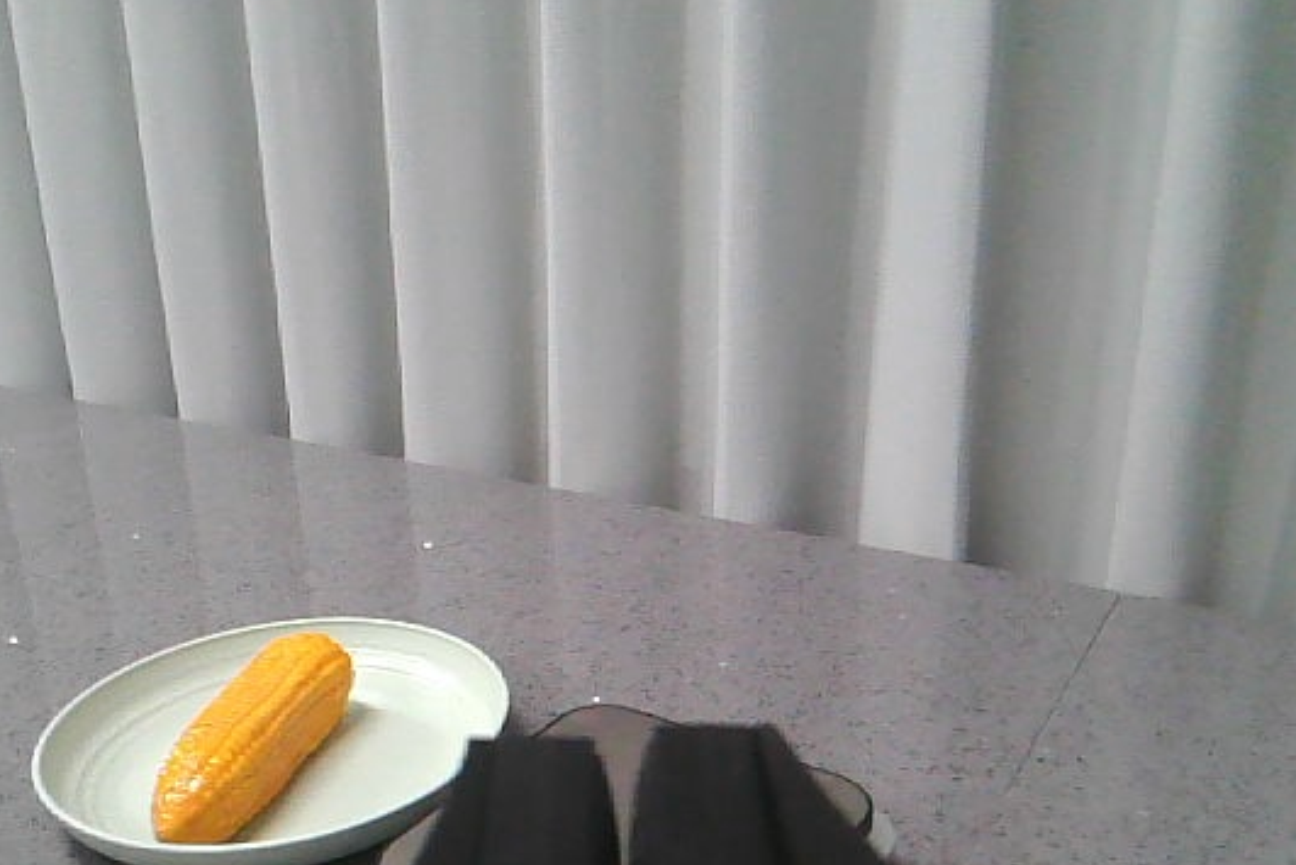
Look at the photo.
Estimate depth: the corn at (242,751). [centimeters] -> 47.9
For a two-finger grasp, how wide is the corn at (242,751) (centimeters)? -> 4.6
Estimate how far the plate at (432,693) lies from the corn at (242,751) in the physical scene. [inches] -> 4.5
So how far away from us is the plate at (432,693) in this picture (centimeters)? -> 57.4
